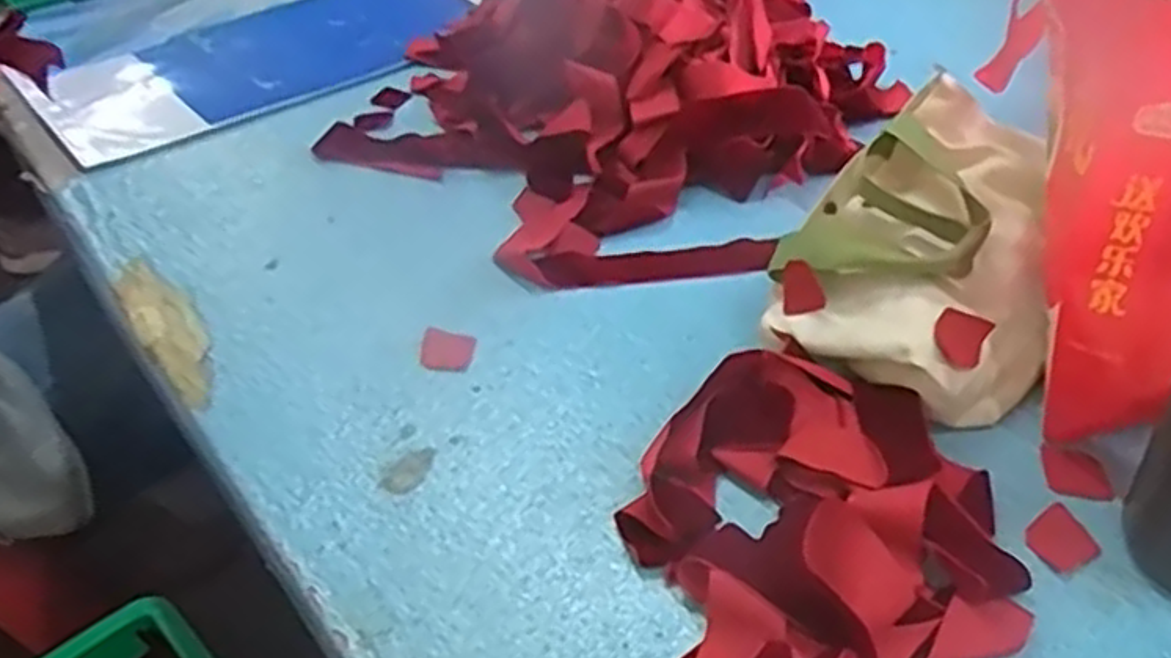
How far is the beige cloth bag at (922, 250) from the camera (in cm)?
62.8
